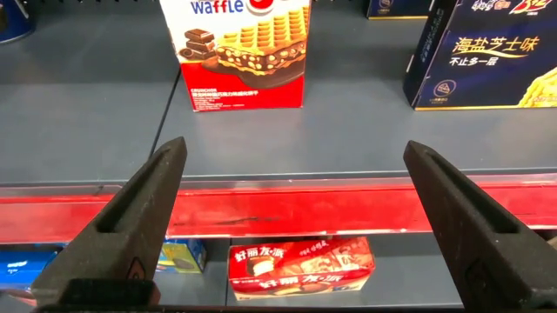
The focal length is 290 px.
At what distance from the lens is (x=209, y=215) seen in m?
0.210

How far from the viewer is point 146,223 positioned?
0.083 metres

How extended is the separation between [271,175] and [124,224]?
0.140 meters

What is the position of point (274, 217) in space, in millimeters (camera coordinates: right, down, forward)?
(-2, 47, 211)

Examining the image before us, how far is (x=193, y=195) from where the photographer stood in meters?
0.205

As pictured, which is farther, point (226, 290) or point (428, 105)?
point (226, 290)

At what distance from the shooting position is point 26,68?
0.993ft

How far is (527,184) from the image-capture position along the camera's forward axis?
20.5cm

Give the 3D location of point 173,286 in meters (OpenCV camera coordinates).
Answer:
(-0.200, 0.256, 0.549)

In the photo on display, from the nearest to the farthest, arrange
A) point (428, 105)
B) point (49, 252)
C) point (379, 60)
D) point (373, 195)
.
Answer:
point (373, 195) < point (428, 105) < point (379, 60) < point (49, 252)

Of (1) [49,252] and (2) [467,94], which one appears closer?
(2) [467,94]

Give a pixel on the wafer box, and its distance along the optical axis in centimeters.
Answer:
(244, 52), 21.5 centimeters

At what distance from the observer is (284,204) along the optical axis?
20.7 cm

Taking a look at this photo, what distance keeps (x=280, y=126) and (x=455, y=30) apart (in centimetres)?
14.6

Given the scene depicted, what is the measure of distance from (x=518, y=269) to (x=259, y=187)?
15.6 cm

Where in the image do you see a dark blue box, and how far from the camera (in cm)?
(487, 52), 21.4 cm

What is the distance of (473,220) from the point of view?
79mm

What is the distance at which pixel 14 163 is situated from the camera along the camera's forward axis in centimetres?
22.2

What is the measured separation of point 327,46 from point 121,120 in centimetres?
23.3
